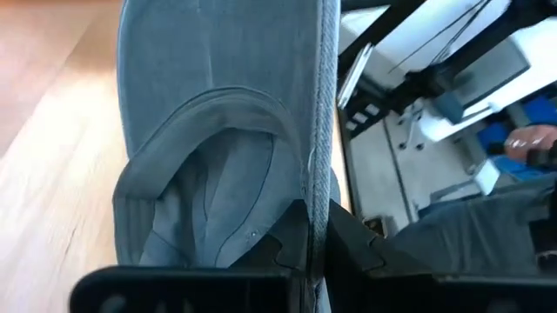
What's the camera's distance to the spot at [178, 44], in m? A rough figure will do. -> 0.17 meters.
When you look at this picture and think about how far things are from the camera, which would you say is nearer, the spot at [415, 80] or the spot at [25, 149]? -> The spot at [25, 149].
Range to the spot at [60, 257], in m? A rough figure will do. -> 0.25 meters.
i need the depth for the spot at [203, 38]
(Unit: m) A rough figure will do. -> 0.17 meters.
